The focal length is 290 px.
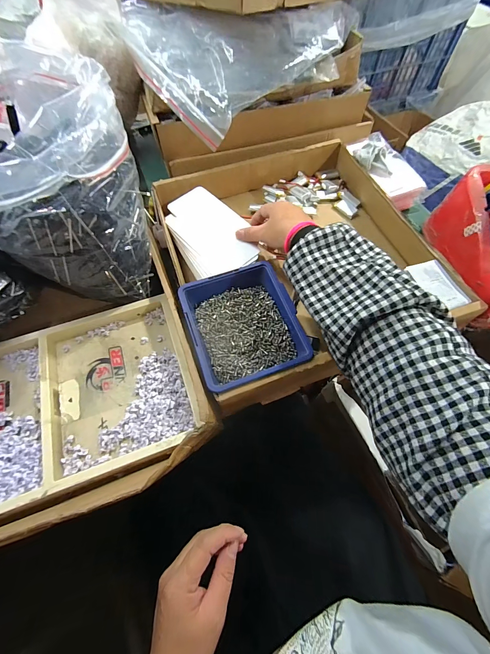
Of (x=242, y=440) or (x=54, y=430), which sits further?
(x=242, y=440)

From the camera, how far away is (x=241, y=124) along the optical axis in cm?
46.4

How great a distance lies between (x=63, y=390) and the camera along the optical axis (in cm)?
35.0

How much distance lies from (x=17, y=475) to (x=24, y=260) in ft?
0.76

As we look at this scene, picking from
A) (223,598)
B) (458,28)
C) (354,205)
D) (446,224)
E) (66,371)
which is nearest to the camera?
(223,598)

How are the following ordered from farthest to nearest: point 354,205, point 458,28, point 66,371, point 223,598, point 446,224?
point 458,28 → point 354,205 → point 446,224 → point 66,371 → point 223,598

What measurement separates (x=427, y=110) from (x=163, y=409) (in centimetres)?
180.0

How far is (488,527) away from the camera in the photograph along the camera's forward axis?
0.16 metres

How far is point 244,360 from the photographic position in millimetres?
339

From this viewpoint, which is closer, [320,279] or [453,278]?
[320,279]

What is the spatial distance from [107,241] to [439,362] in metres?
0.35

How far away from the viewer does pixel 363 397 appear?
0.840 feet

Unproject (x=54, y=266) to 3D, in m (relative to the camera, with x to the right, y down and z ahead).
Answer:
(-0.221, -0.070, 0.332)

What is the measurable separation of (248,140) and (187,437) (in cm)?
47.7

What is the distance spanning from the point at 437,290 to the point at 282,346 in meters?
0.21

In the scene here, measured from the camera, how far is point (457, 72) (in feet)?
4.39

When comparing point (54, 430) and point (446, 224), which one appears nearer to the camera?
point (54, 430)

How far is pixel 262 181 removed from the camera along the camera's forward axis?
1.673 ft

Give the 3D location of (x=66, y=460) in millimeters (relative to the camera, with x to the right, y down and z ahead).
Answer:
(-193, 144, 308)

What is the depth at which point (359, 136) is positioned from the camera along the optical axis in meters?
0.54

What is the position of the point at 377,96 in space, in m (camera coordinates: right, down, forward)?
(0.568, -0.988, 1.230)

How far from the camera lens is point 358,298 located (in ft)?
0.87

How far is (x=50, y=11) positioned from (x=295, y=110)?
15.74 inches
